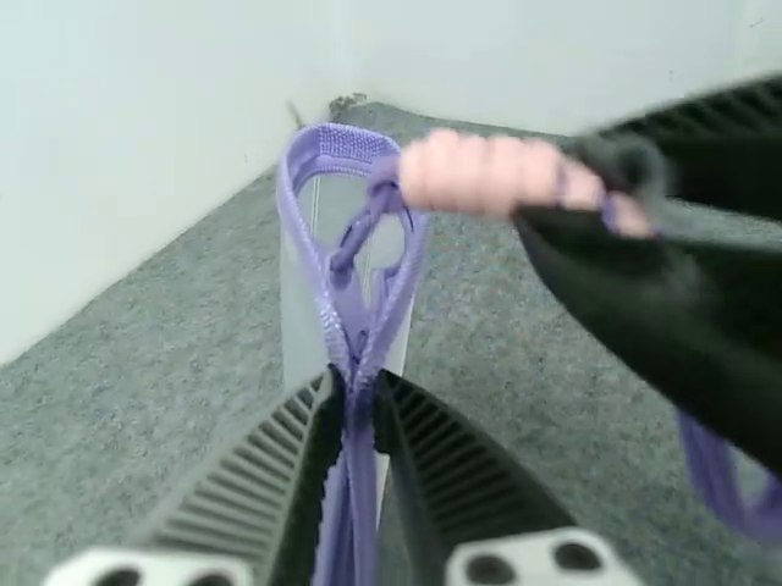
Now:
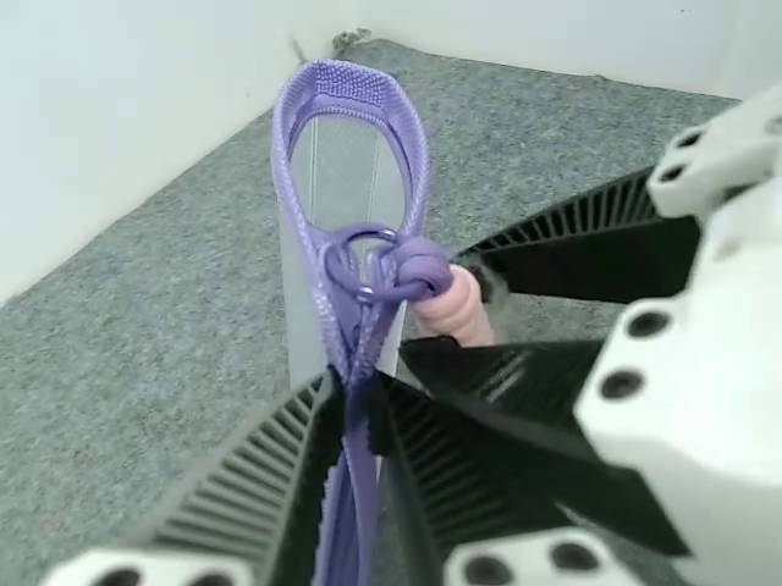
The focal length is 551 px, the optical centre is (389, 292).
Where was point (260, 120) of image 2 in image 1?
[258, 182]
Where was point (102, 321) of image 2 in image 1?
[91, 391]
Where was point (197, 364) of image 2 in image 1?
[187, 438]
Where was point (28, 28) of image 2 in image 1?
[26, 100]
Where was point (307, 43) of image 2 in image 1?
[304, 107]
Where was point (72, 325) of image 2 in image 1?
[60, 395]
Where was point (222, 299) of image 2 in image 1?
[215, 367]
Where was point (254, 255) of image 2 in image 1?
[249, 321]
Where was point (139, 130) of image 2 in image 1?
[137, 195]
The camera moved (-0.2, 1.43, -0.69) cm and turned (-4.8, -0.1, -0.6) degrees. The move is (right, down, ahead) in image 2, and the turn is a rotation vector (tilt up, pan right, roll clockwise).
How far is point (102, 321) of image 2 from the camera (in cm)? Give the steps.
In image 1: (91, 391)
Lens distortion: small
Corrected for the turn = (91, 391) rotated by (4.8, 0.1, 0.6) degrees = (95, 341)
Disparity in y = 341 − 321 = 20 px
Pixels from centre = 341 − 292 = 49 px
Depth = (focal length × move down − pixels from centre × move ahead) / disparity = (551 × 1.43 − 49 × (-0.69)) / 20 = (787.93 − (-33.81)) / 20 = 821.74 / 20 = 41.1 cm
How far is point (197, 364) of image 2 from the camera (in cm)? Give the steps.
In image 1: (187, 438)
Lens distortion: small
Corrected for the turn = (187, 438) rotated by (4.8, 0.1, 0.6) degrees = (190, 387)
Disparity in y = 387 − 364 = 23 px
Pixels from centre = 387 − 292 = 95 px
Depth = (focal length × move down − pixels from centre × move ahead) / disparity = (551 × 1.43 − 95 × (-0.69)) / 23 = (787.93 − (-65.55)) / 23 = 853.48 / 23 = 37.1 cm
